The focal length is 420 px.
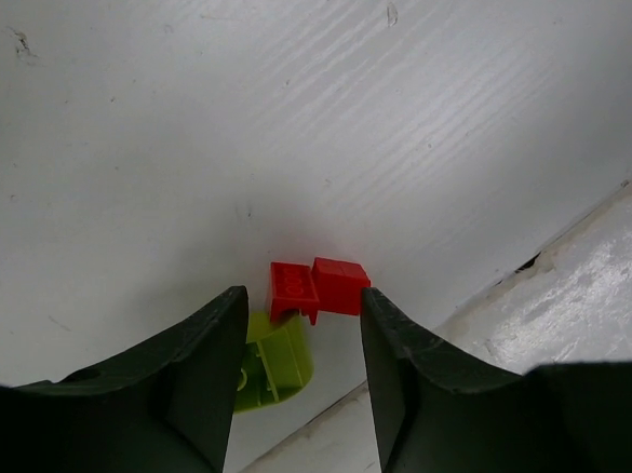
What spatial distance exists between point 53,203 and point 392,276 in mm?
132

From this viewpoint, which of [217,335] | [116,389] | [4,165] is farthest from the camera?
[4,165]

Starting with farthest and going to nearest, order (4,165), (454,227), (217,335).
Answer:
1. (454,227)
2. (4,165)
3. (217,335)

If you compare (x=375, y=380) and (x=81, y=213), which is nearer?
(x=375, y=380)

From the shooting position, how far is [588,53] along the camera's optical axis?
15.7 centimetres

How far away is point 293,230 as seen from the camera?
0.165 meters

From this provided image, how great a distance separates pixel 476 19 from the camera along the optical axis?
14.9cm

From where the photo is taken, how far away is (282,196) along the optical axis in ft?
0.527

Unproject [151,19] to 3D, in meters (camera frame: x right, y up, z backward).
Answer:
(-0.053, 0.069, -0.137)

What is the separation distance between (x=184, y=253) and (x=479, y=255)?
0.121 m

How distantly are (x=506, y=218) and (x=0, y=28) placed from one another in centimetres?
19.1

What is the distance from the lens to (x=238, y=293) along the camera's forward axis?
138mm

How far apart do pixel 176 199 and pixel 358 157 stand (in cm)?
6.9

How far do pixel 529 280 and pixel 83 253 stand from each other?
18.5 centimetres

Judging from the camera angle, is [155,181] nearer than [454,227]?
Yes

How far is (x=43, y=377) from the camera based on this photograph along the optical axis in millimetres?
172

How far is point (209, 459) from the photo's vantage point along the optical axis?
0.326 ft

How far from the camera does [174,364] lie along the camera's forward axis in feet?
0.263

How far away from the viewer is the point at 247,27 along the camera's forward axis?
141 millimetres

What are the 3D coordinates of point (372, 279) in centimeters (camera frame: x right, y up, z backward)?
(2.3, -1.8, -17.6)

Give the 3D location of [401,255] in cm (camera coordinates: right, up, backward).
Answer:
(3.5, -0.8, -17.4)

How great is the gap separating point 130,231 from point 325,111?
8.5 cm

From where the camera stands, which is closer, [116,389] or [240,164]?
[116,389]
